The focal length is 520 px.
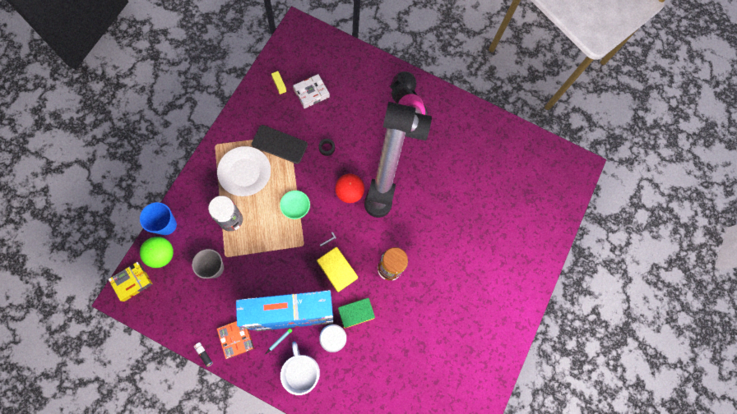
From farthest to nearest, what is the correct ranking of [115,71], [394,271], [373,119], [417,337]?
[115,71], [373,119], [417,337], [394,271]

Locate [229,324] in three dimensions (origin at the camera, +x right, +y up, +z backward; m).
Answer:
(-0.364, -0.308, -1.350)

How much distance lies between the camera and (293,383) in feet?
4.41

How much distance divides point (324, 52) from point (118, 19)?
1316 millimetres

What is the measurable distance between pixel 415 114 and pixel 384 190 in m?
0.22

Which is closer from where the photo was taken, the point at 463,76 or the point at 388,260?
the point at 388,260

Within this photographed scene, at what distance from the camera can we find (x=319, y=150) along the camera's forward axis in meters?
1.52

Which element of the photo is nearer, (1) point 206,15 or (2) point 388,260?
(2) point 388,260

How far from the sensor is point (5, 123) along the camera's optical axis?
220.4 cm

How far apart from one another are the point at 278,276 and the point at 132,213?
1032mm

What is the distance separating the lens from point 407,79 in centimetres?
142.1

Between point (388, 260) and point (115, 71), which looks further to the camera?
point (115, 71)

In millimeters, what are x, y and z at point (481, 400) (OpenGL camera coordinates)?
(298, -510, -1364)

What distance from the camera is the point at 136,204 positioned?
2.14 m

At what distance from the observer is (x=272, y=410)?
1962 mm

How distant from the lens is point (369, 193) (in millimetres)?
1345

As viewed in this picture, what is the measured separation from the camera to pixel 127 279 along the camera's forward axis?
1366mm

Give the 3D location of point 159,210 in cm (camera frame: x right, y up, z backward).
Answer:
(-56.7, -1.0, -140.7)

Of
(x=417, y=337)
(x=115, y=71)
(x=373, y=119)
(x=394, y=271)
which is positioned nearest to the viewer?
(x=394, y=271)

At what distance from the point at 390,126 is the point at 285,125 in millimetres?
469

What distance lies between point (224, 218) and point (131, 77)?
1.34m

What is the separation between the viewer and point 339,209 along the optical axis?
1.48 m

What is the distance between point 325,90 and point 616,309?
4.964 feet
